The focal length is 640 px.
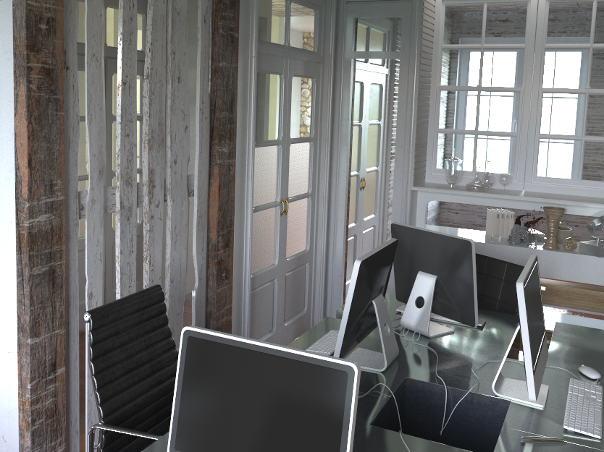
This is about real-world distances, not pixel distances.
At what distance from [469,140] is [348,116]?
930 millimetres

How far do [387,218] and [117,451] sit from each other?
14.3 feet

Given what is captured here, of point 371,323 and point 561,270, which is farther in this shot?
point 561,270

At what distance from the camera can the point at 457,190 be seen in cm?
456

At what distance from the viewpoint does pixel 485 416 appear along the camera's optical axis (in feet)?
8.13

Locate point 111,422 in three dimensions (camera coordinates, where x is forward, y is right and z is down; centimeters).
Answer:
(235, -68, 70)

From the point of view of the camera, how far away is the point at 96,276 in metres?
2.80

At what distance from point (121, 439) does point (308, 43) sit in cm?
299

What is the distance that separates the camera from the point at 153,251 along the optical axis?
3139 millimetres

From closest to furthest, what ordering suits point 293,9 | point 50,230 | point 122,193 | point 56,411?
point 50,230 < point 56,411 < point 122,193 < point 293,9

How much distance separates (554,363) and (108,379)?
182 centimetres

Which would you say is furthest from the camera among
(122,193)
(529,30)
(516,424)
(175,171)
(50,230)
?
(529,30)

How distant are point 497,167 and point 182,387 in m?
3.65

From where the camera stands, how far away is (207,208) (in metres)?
3.55

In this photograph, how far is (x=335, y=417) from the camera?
1.50 meters

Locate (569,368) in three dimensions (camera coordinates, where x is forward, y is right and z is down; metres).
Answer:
(2.74, 1.12, 0.59)

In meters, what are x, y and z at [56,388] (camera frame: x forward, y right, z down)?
(2.62, -0.98, 0.65)

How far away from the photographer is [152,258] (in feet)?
10.3

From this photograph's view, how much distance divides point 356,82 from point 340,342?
131 inches

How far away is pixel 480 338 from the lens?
3.03 m

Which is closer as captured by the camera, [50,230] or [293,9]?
[50,230]

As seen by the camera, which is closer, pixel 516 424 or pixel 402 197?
pixel 516 424

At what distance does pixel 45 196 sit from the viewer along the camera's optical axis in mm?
2425
